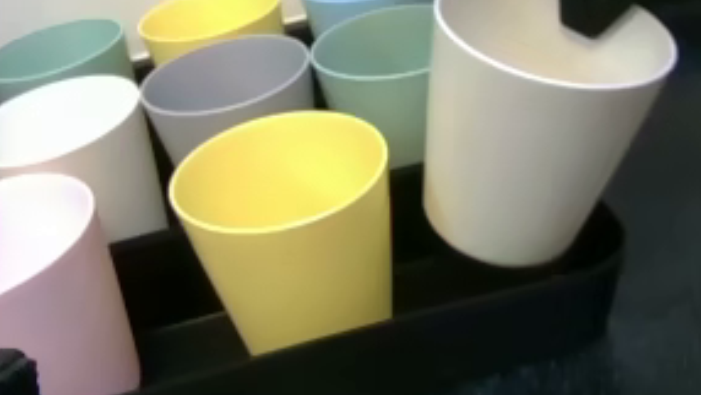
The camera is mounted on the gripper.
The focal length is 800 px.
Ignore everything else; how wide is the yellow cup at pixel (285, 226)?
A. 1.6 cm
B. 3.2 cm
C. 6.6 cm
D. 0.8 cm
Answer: C. 6.6 cm
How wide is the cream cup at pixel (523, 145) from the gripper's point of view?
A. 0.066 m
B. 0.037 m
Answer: A. 0.066 m
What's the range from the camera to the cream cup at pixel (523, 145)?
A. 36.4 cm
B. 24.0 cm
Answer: B. 24.0 cm
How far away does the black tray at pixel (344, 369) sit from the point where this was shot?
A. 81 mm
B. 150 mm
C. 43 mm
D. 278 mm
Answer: D. 278 mm
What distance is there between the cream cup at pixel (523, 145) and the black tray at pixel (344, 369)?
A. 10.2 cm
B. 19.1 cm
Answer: A. 10.2 cm
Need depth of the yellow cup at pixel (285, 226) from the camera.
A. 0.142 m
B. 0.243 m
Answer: B. 0.243 m
